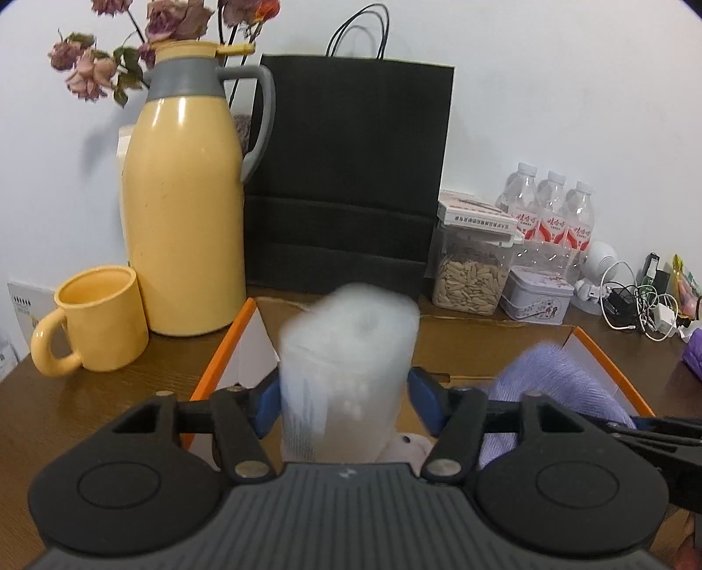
The range from the camera to the spot at pixel (199, 242) is 29.8 centimeters.
The spot at pixel (572, 283) has a depth from the camera of 52.1 centimeters.
The spot at pixel (280, 163) sits 39.9 centimeters from the camera.
The difference in camera distance, the spot at pixel (188, 138) minus the spot at pixel (203, 382), is 8.3 centimeters.
The estimated depth of the spot at pixel (114, 271) from the camera is 28.9 centimeters.
The photo places the spot at pixel (184, 70) at a depth of 23.5 centimeters.
